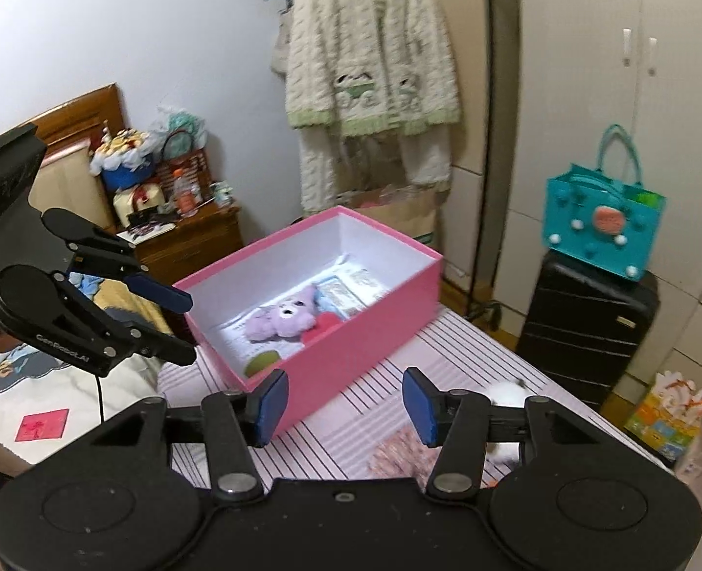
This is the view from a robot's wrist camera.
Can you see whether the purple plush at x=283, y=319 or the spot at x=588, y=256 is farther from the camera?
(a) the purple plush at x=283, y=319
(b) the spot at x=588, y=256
b
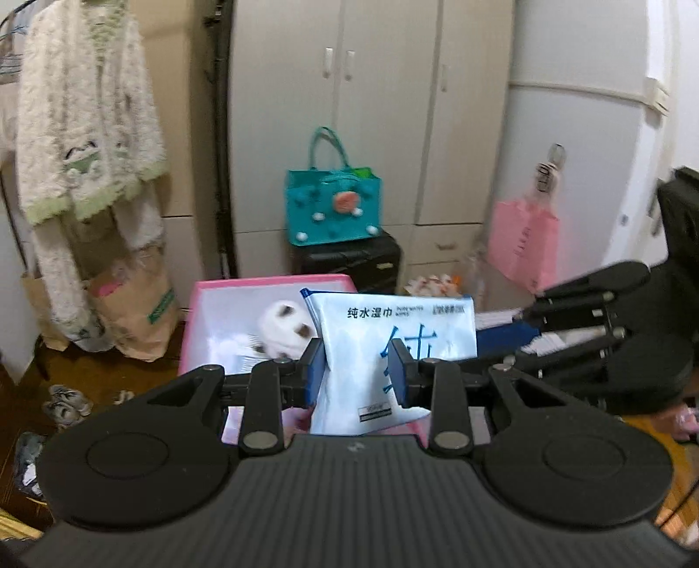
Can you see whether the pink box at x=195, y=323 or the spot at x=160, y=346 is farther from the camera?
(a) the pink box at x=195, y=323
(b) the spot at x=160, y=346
b
